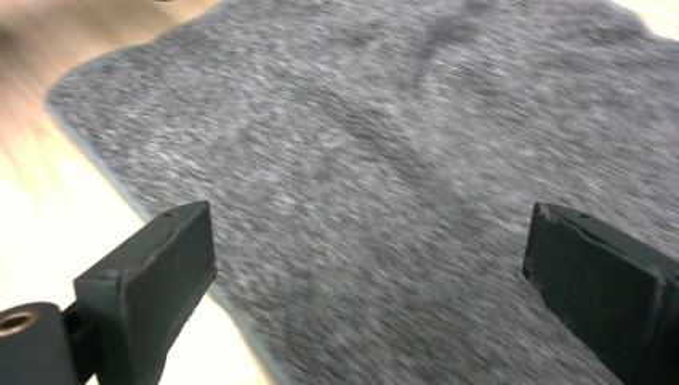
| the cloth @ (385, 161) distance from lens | 6.3 in |
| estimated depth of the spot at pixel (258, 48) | 7.7 in |
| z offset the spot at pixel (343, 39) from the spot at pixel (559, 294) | 4.7 in |
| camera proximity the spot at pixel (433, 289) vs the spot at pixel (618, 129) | the spot at pixel (433, 289) |
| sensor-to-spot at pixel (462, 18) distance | 8.0 in |
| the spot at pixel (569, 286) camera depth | 3.0 in |
